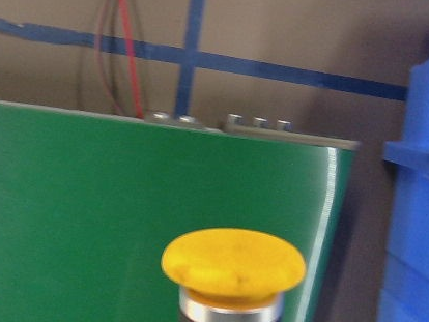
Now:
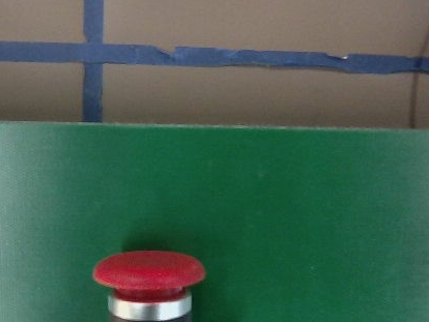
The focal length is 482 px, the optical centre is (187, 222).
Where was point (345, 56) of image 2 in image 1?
[22, 24]
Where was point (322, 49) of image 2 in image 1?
[0, 15]
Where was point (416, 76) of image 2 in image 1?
[81, 48]
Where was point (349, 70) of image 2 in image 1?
[25, 37]
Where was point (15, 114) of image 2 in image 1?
out of view
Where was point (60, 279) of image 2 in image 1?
out of view
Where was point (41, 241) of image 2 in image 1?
out of view
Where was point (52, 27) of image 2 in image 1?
out of view
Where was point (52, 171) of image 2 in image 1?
out of view
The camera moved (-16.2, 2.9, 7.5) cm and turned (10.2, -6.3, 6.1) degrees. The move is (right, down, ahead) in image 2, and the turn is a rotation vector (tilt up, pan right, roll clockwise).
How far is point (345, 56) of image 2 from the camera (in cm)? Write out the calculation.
Same point in image 1: (22, 24)
Lens distortion: small
Corrected for the turn = (22, 24) rotated by (-10.2, 6.3, -6.1) degrees = (72, 137)
Parallax in x = 72 - 345 = -273 px
Pixels from centre = 72 - 187 = -115 px
Depth = (focal length · move right - pixels from centre · move ahead) / parallax = (482 · (-16.2) - (-115) · 7.5) / (-273) = (-7808.4 - (-862.5)) / (-273) = -6945.9 / (-273) = 25.4 cm
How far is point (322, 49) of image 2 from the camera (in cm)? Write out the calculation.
Same point in image 1: (0, 15)
Lens distortion: small
Corrected for the turn = (0, 15) rotated by (-10.2, 6.3, -6.1) degrees = (52, 132)
Parallax in x = 52 - 322 = -270 px
Pixels from centre = 52 - 187 = -135 px
Depth = (focal length · move right - pixels from centre · move ahead) / parallax = (482 · (-16.2) - (-135) · 7.5) / (-270) = (-7808.4 - (-1012.5)) / (-270) = -6795.9 / (-270) = 25.2 cm
